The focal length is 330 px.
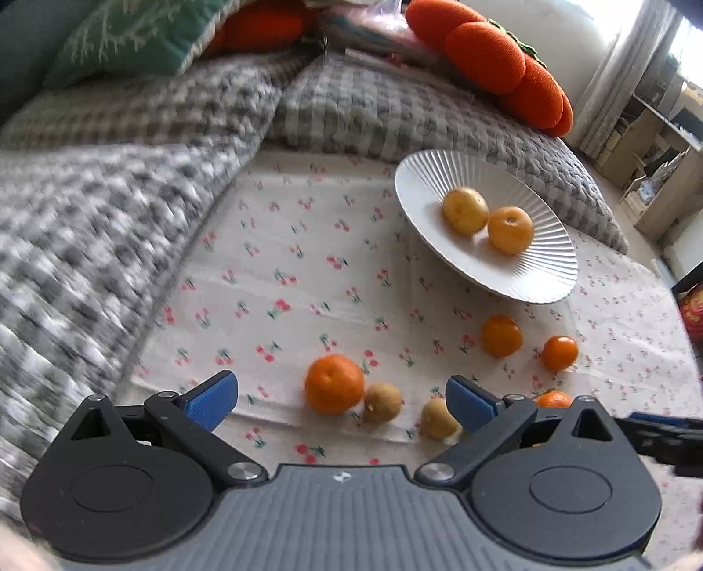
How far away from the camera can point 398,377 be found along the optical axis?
8.95 inches

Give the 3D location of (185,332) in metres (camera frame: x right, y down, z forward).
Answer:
(-0.112, 0.023, 0.216)

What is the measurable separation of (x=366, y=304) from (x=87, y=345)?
0.21 metres

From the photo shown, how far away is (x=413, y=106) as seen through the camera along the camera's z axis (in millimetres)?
350

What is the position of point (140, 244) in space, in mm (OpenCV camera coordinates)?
(-147, -41, 205)

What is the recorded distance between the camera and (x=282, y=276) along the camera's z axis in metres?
0.26

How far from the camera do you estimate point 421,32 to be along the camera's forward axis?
0.38 meters

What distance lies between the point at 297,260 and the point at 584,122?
2.42 m

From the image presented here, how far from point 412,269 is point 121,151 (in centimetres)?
30.2

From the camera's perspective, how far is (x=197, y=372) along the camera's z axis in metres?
0.20

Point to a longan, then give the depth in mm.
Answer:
[382, 402], 195 mm

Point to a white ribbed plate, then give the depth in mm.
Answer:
[545, 272], 281 mm

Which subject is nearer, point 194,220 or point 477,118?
point 194,220

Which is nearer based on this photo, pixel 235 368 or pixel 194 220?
pixel 235 368

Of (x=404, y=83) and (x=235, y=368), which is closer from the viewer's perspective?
(x=235, y=368)

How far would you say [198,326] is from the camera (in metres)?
0.22

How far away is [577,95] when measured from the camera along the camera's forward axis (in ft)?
4.94

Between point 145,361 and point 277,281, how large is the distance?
0.391ft

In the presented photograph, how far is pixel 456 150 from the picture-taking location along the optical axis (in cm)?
35.5

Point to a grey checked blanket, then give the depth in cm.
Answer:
[110, 211], 19.6 cm
